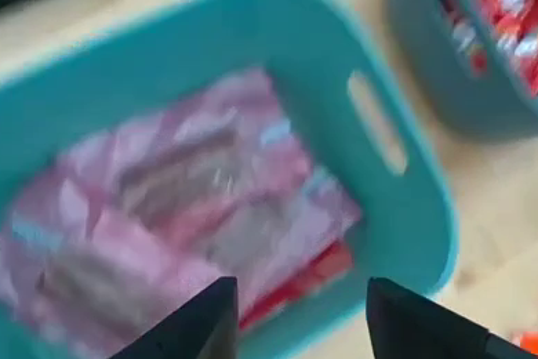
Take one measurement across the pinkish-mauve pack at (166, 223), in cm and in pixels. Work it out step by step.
Real span ≈ 16.1 cm
Edge pixels: (24, 321), (295, 136)
Apparent span = √((295 − 24)² + (321 − 136)²) = 328 px
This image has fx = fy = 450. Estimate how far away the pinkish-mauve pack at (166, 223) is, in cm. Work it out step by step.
Depth = focal length × real span / apparent span = 450 × 16.1 / 328 = 22.1 cm
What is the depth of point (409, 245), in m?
0.20
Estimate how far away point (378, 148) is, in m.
0.20
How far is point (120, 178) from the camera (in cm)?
21.6
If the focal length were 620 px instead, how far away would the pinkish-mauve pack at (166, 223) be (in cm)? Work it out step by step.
Depth = focal length × real span / apparent span = 620 × 16.1 / 328 = 30.4 cm
